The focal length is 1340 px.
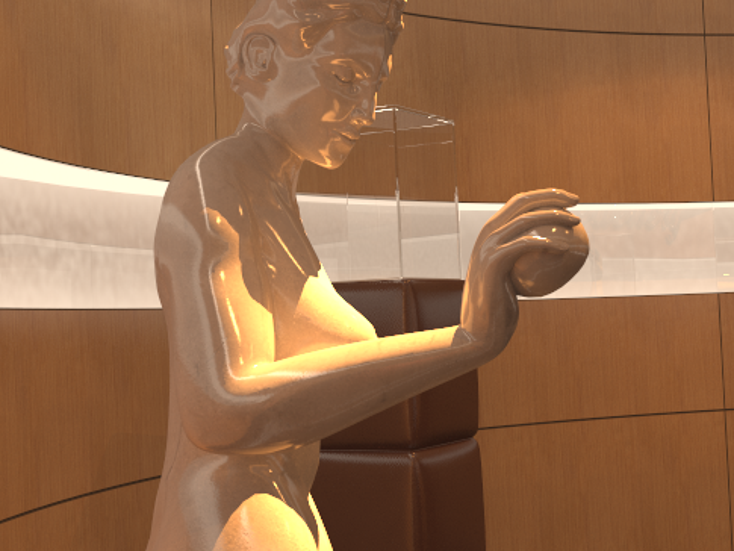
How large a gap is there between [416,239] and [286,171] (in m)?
2.32

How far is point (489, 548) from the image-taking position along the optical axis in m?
5.43

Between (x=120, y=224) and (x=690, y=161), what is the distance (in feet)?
9.71

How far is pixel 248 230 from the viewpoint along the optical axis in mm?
1444

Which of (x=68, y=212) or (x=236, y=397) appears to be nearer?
(x=236, y=397)

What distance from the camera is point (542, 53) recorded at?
5.72 meters

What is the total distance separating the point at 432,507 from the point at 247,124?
7.82ft

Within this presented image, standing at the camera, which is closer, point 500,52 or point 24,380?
point 24,380

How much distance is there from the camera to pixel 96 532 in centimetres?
375

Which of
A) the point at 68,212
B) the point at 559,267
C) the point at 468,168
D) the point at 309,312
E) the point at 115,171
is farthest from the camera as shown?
the point at 468,168

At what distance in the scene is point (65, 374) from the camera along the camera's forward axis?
11.9ft

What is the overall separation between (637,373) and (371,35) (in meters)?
4.46

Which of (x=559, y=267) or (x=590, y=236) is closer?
(x=559, y=267)

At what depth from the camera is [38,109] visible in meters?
3.55

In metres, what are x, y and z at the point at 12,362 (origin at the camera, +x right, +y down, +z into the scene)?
(-0.88, 0.22, 3.32)

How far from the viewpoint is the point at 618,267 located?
5.83 m

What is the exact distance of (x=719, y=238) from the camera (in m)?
5.99

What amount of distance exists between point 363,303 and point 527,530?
6.77ft

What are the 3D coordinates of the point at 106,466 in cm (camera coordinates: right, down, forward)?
(-74, 55, 382)

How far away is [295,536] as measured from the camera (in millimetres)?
1409

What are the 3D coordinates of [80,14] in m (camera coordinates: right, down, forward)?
(-0.82, -0.75, 3.82)

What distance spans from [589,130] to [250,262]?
14.9 feet

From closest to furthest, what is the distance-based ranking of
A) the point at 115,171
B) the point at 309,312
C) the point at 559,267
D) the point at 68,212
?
the point at 559,267
the point at 309,312
the point at 68,212
the point at 115,171
